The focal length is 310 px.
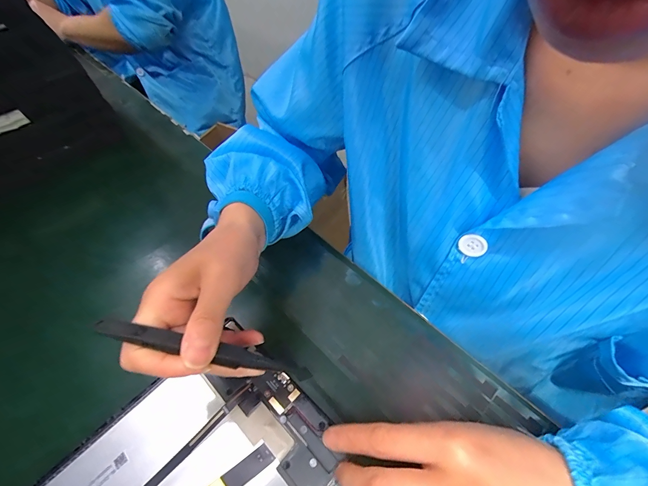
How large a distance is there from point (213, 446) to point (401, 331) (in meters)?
0.19

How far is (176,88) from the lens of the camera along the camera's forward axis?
0.86m

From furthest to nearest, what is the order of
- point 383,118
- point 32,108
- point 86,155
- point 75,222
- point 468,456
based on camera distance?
point 75,222 > point 86,155 > point 32,108 > point 383,118 > point 468,456

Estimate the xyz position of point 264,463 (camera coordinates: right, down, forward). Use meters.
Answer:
(-0.041, 0.153, 0.213)

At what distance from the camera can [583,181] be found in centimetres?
16.7

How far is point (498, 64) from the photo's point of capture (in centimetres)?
17.5

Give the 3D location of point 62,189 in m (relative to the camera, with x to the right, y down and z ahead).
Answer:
(-0.419, -0.086, 0.494)

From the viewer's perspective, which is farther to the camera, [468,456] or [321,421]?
[321,421]

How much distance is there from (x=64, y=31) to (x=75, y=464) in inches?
38.09

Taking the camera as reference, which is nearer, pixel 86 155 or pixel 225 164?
pixel 225 164

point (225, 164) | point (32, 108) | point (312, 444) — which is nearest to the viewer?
point (312, 444)

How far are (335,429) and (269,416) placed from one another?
5.3 cm

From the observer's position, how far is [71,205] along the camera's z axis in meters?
0.52

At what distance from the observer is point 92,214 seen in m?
0.56

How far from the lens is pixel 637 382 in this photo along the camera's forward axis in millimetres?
197

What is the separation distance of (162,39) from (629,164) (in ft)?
2.66

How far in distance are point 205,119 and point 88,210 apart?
41.4 centimetres

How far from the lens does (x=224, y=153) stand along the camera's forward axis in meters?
0.29

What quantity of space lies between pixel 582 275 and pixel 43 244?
76.1 cm

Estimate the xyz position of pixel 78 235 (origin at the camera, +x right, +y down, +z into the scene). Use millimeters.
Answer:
(-459, -15, 576)

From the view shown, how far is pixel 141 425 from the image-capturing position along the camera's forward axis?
0.23 meters

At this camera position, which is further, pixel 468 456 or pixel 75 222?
pixel 75 222

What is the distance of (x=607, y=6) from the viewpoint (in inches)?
2.87
